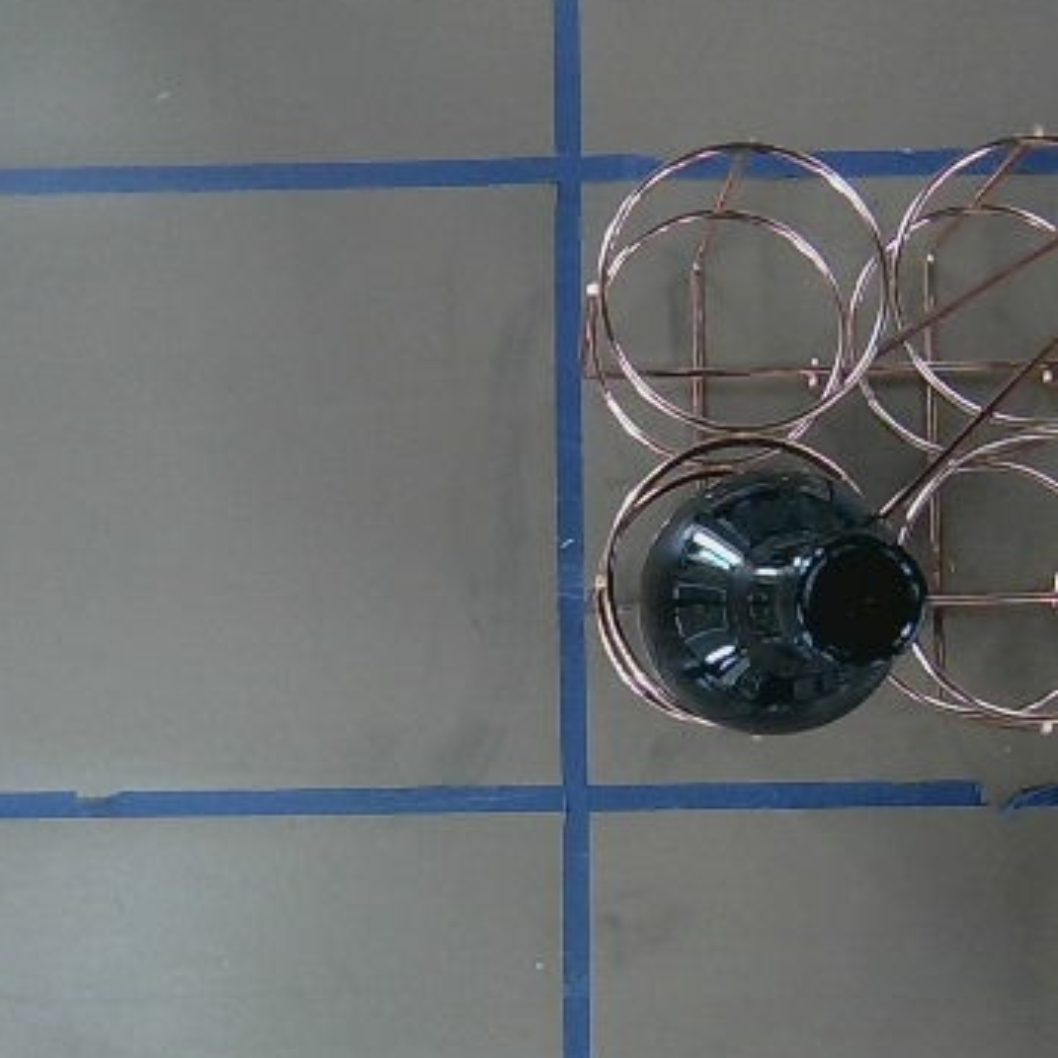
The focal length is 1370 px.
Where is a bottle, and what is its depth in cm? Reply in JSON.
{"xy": [783, 600], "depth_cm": 27.7}
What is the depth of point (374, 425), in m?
0.52
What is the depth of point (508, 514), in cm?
52.1
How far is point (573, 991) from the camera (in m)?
0.52
